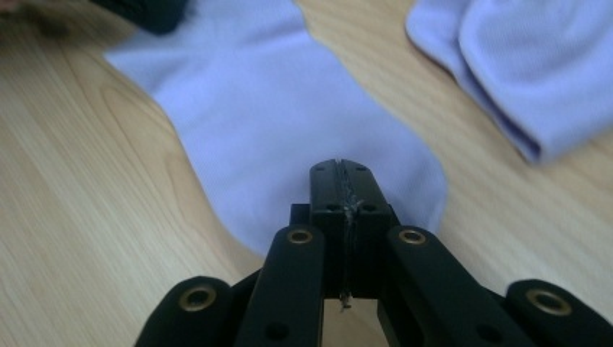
| the point at column 22, row 32 distance to camera | 18.1cm |
| distance between the point at column 48, row 330 and the point at column 22, row 32 | 16.8cm |
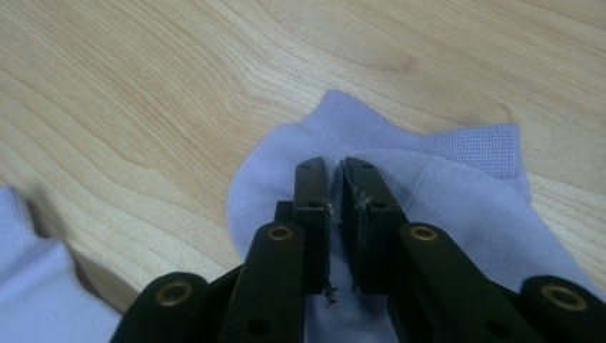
| the point at column 93, row 107 distance to camera | 13.7cm |
| distance between the point at column 93, row 107 and the point at column 199, row 70 | 5.0cm |
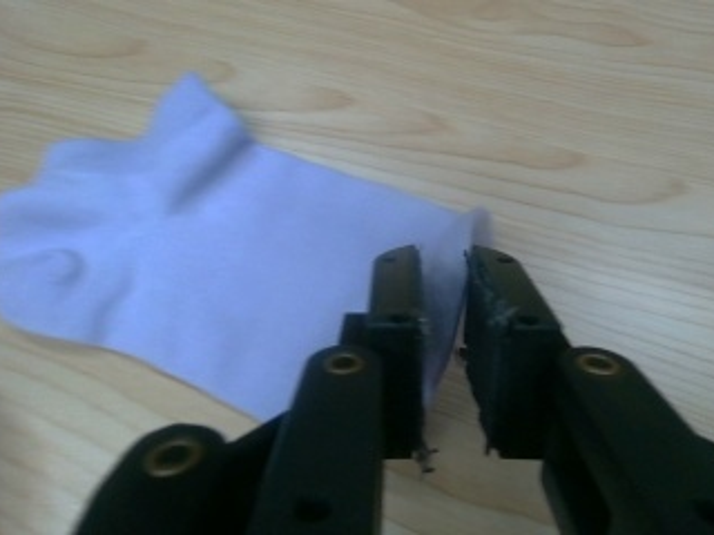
| the point at column 105, row 215 distance to camera | 17.5cm |
| distance between the point at column 76, row 244 and the point at column 567, row 319 | 16.3cm |
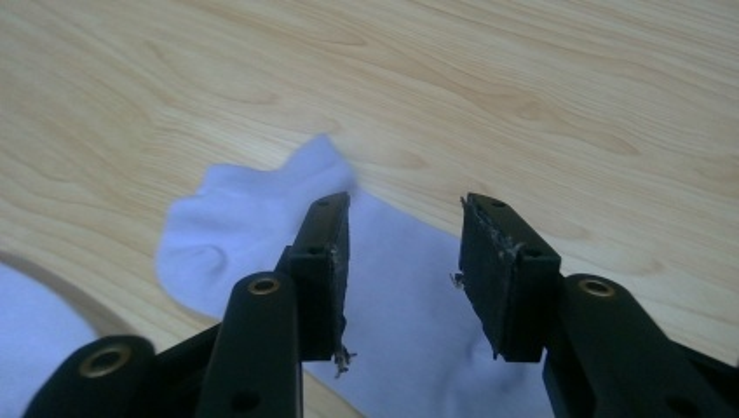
| the point at column 708, row 23 distance to camera | 23.7cm |
| distance between the point at column 84, row 267 and the point at column 689, row 208 | 29.1cm |
